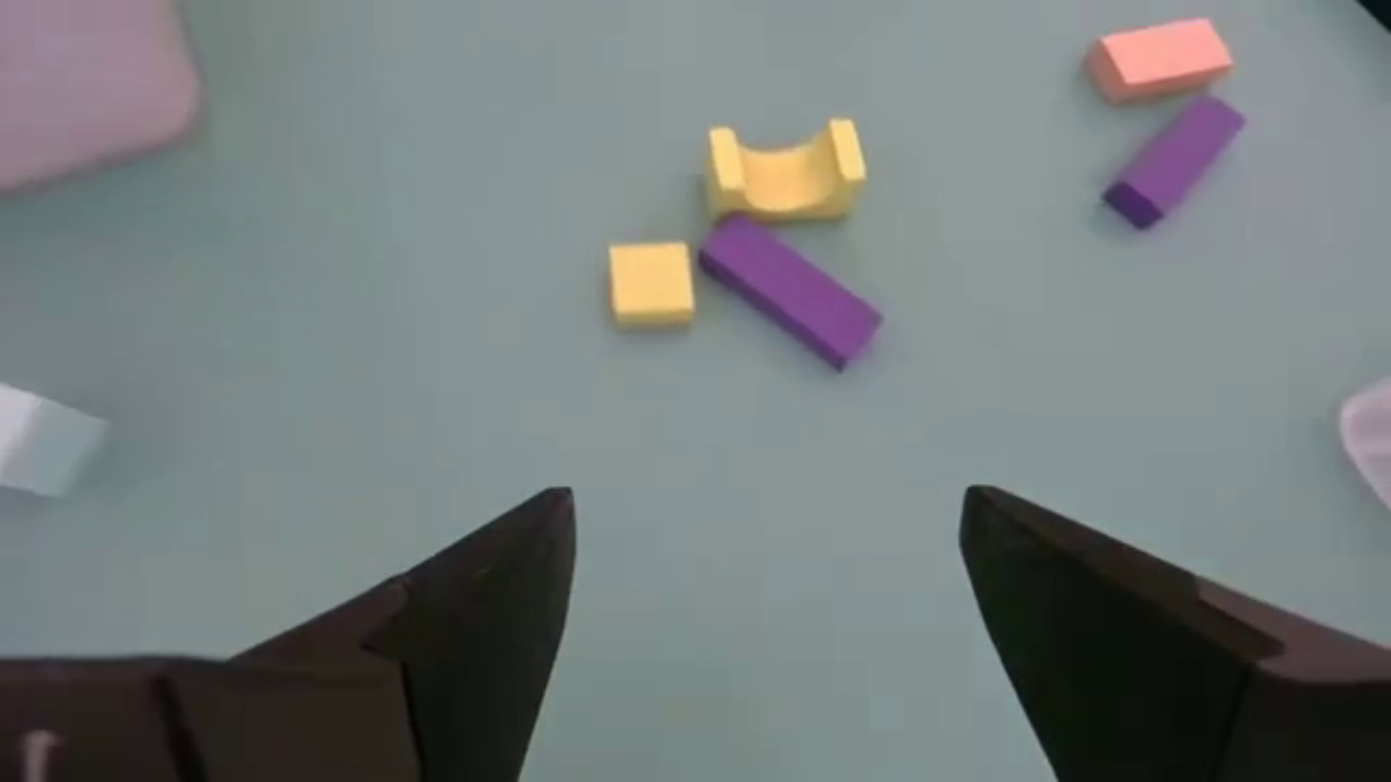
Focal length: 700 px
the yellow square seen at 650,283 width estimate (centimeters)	3.2
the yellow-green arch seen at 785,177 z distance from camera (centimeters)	29.3
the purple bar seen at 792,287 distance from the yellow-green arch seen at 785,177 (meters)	0.052
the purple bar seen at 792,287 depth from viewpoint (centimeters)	27.6
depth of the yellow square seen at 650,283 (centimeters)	27.3
